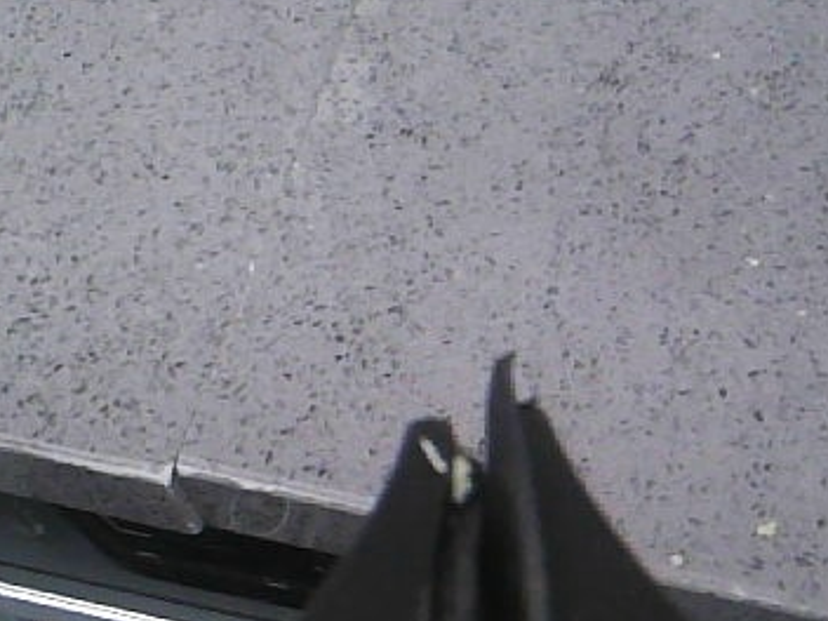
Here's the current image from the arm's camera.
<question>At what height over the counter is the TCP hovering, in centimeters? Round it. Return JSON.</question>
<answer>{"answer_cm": 15}</answer>
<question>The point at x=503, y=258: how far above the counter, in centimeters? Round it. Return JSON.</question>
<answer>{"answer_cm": 0}</answer>
